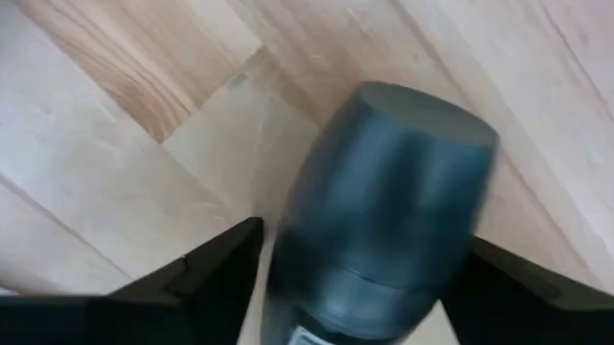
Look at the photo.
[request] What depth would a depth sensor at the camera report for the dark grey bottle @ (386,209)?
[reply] 7 centimeters
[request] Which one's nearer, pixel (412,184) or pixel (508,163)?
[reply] Pixel (412,184)
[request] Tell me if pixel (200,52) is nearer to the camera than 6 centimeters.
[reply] Nope
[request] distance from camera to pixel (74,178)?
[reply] 10 centimeters
